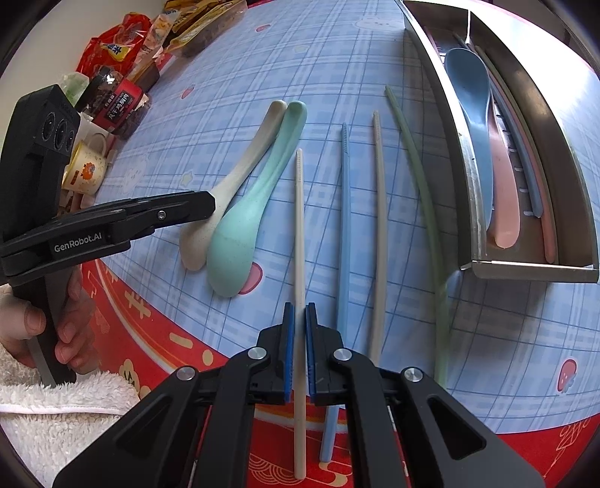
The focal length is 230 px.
- Depth reading at the beige chopstick seen at [299, 233]?
- Approx. 13.9 cm
- Let me know the depth of pixel [222, 312].
- Approx. 15.1 cm
- What depth does the camera see pixel [429, 342] at?
- Approx. 10.3 cm
